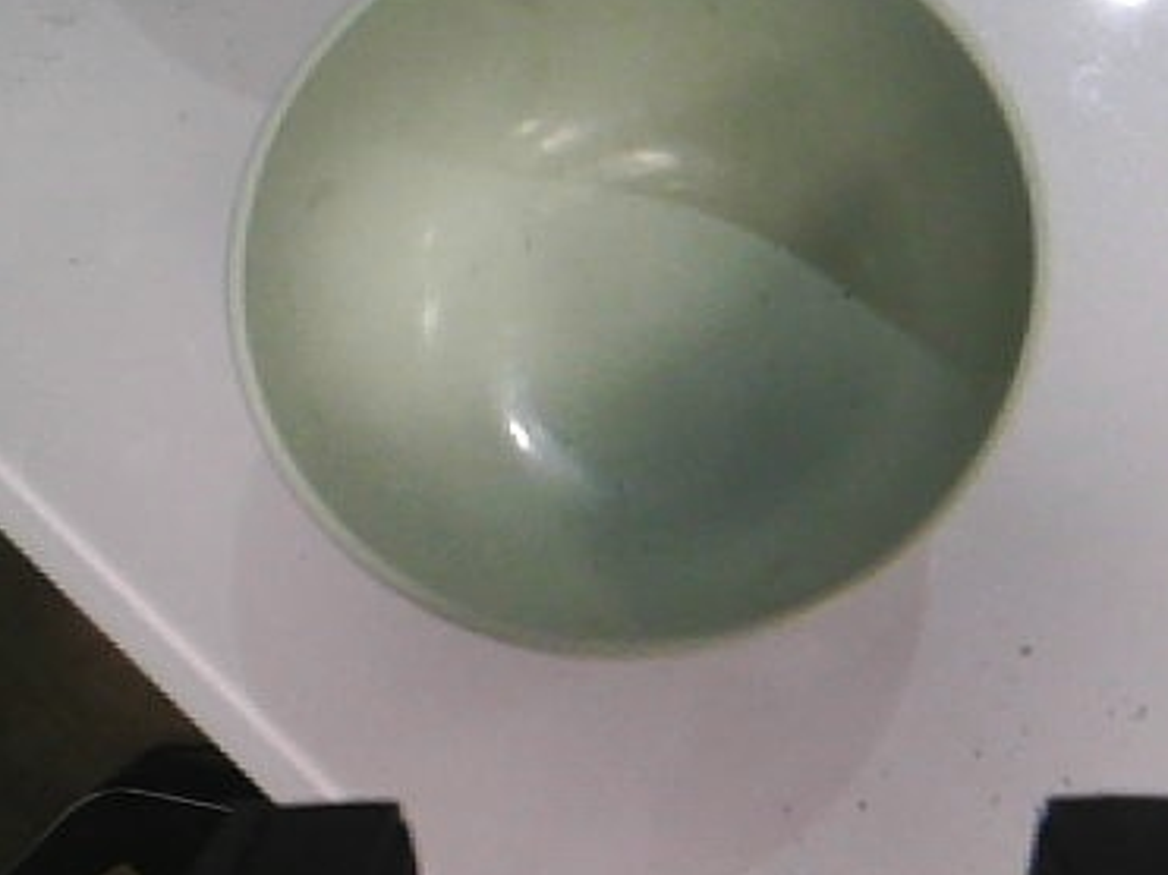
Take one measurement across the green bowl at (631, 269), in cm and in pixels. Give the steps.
Physical size ≈ 12.6 cm
Opposite edges: (234, 272), (1034, 272)
Size in pixels = 1034 − 234 = 800 px
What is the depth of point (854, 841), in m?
0.291
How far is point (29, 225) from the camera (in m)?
0.326
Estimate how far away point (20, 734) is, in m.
1.121
